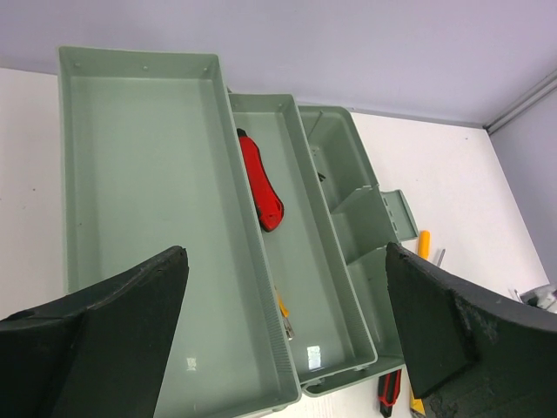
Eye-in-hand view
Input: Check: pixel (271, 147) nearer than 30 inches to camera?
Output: yes
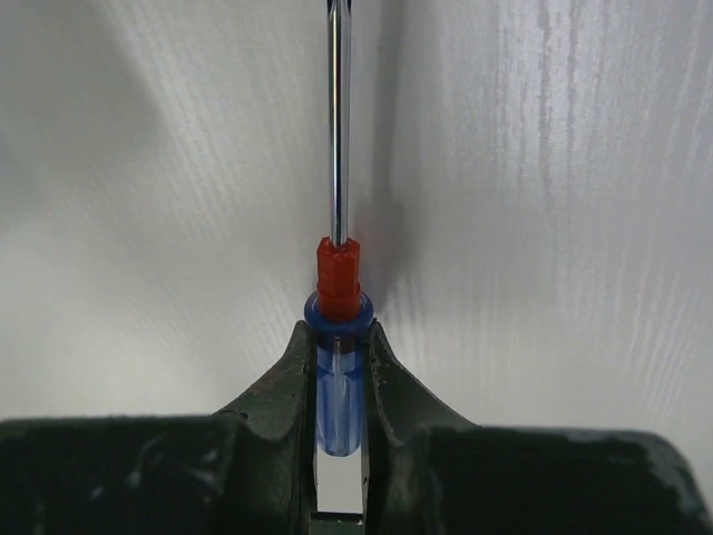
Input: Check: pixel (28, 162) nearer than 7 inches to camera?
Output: yes
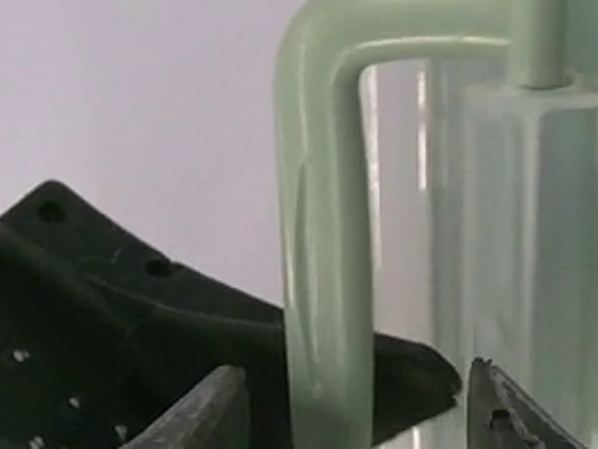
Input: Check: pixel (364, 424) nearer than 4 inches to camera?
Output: no
